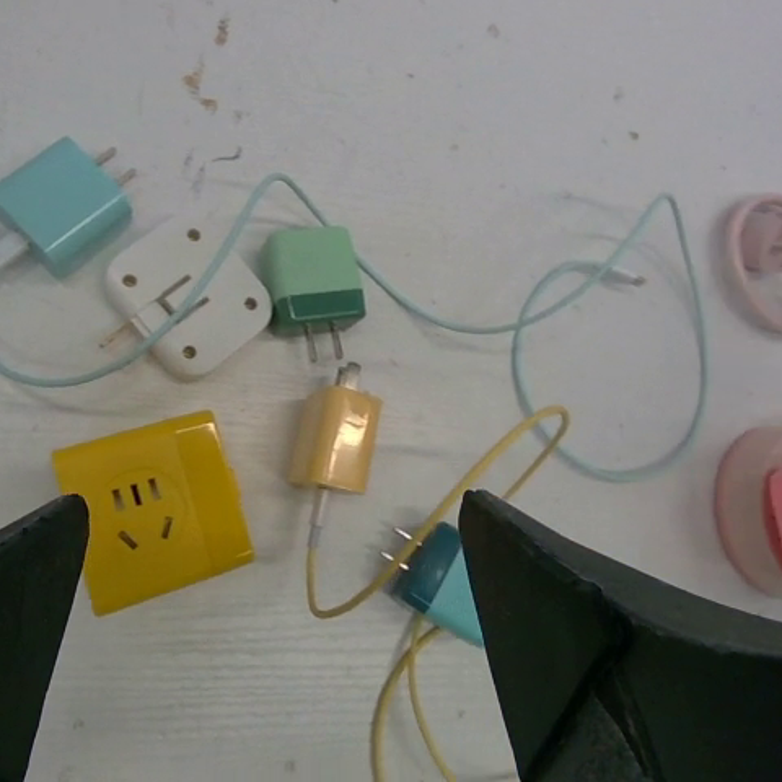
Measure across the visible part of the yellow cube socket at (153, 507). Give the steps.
Actual size ≈ 5.6 cm
Opposite edges: (132, 431), (176, 588)
Size in pixels = √((176 − 132)² + (588 − 431)²) = 163 px
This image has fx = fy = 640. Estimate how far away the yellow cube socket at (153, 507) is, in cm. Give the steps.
Distance = focal length × actual size / size in pixels = 640 × 5.6 / 163 = 22.0 cm
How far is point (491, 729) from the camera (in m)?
0.307
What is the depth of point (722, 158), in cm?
40.7
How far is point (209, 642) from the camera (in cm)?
27.6
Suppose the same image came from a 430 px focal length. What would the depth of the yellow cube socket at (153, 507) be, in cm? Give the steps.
Distance = focal length × actual size / size in pixels = 430 × 5.6 / 163 = 14.8 cm
